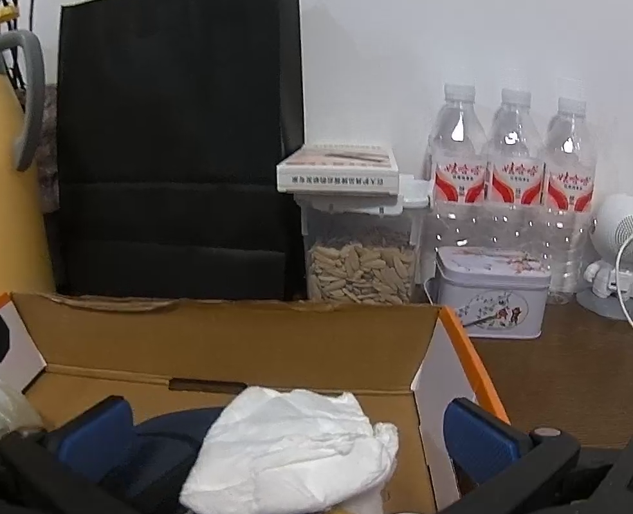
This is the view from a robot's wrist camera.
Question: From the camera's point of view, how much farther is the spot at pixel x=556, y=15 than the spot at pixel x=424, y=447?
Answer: 16.8 centimeters

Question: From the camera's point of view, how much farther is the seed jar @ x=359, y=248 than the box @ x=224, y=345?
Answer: 9.8 centimeters

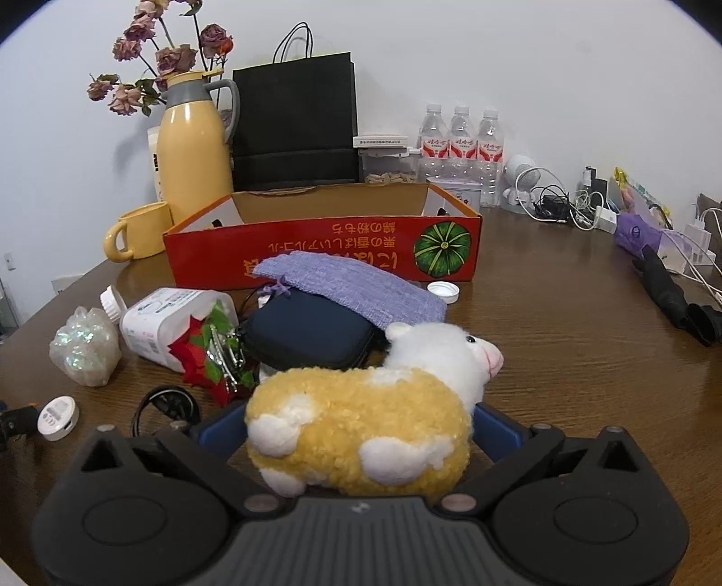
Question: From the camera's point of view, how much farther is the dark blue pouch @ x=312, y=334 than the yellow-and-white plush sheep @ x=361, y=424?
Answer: 8.9 centimeters

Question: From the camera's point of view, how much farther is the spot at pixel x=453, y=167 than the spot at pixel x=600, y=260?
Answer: 21.9 centimeters

